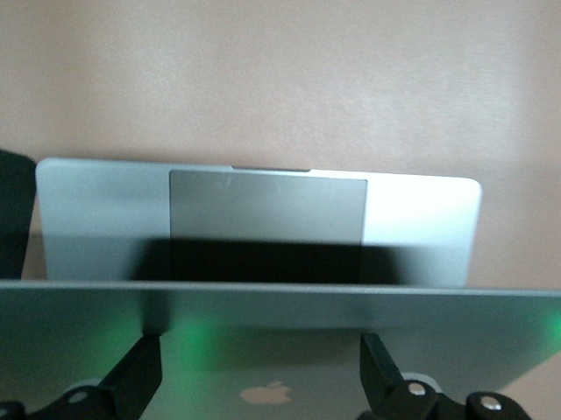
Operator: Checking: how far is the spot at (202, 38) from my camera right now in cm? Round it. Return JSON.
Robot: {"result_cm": 22}
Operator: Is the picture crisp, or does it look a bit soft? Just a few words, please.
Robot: A bit soft and grainy
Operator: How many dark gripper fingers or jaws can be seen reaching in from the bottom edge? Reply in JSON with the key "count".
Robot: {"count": 2}
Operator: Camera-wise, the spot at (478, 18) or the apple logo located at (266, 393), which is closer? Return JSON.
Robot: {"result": "apple logo located at (266, 393)"}
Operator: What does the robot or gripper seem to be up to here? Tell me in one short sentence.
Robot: It seems to be positioned over an open laptop, perhaps to move or close it.
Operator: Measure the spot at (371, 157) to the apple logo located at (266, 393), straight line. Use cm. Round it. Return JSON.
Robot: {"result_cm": 17}
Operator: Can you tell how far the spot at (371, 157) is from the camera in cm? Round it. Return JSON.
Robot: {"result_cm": 24}
